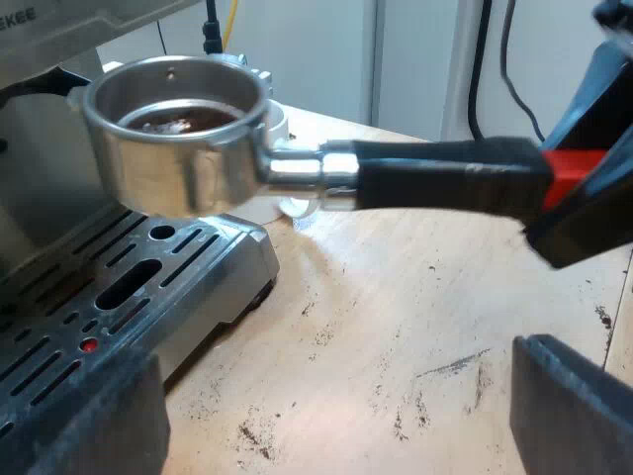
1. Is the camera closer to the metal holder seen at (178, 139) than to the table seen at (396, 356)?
Yes.
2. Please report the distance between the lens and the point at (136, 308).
39.5 cm.
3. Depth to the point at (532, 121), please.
136.7 cm.
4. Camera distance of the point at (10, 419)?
32.7 cm.
